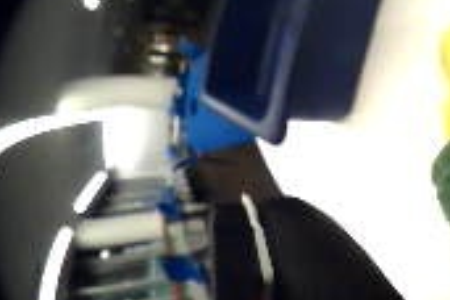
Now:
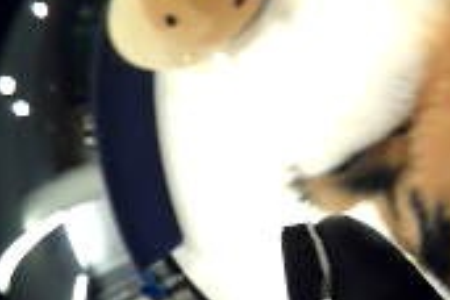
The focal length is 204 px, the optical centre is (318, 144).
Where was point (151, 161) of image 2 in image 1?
out of view
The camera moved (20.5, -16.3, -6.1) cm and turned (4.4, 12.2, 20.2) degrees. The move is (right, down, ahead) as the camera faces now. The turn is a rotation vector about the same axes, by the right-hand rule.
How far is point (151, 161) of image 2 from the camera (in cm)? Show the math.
In image 1: out of view, so can't triangulate
Estimated depth ≈ 23.8 cm
